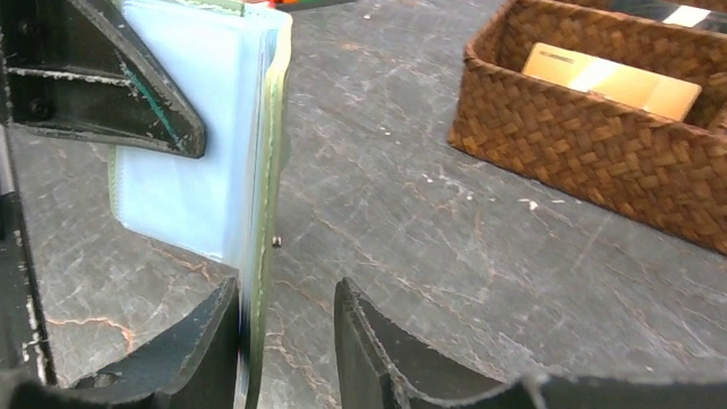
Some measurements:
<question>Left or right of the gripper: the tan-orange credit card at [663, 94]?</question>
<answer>Right, that's it.</answer>
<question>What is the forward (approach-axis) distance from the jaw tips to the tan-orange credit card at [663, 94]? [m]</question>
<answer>That'd be 0.201 metres.</answer>
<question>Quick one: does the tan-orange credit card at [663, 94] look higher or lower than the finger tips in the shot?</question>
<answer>The tan-orange credit card at [663, 94] is higher in the shot.</answer>
